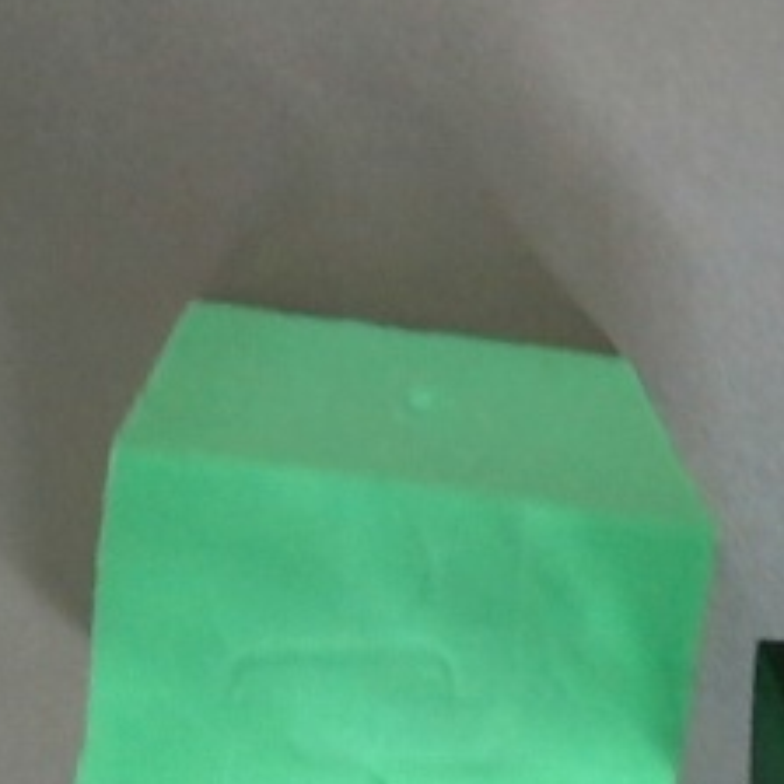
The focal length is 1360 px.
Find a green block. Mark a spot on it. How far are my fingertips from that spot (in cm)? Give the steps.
Where the fingertips would meet: pixel (353, 716), depth: about 16.4 cm
Green block: pixel (407, 565), depth: about 13.3 cm
Forward = object depth - fingertip depth = 13.3 - 16.4 = -3.1 cm
Right of the fingertips: about 0.7 cm
Down from the fingertips: about -2.7 cm
Total distance = sqrt(forward^2 + right^2 + down^2) = sqrt((-3.1)^2 + 0.7^2 + (-2.7)^2) = 4.2 cm
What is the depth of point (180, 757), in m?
0.135
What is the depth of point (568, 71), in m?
0.184
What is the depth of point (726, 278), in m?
0.190
